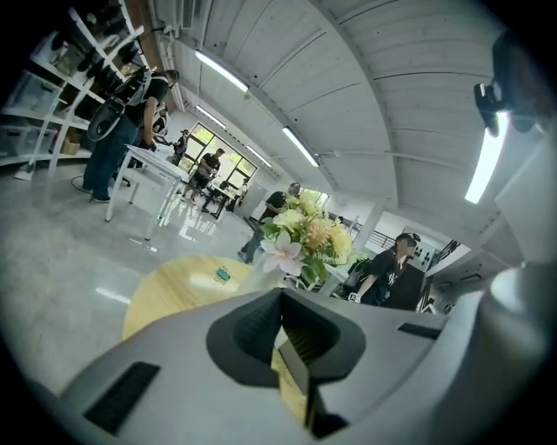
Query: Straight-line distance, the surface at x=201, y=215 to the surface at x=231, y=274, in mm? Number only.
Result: 3071
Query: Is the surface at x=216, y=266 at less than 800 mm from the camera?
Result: yes
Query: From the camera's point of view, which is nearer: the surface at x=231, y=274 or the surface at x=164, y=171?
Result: surface at x=231, y=274
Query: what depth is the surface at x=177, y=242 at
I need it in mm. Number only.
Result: 1507
